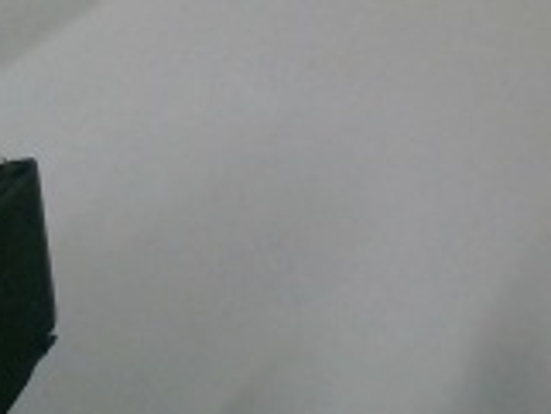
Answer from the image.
Tell me the distance from the viewpoint to the spot at (x=429, y=76). Answer: roughly 19.8 cm
Estimate how far from the lens the spot at (x=347, y=196) is. Answer: roughly 17.1 cm
the spot at (x=241, y=53) vs the spot at (x=371, y=367), which is further away Answer: the spot at (x=241, y=53)
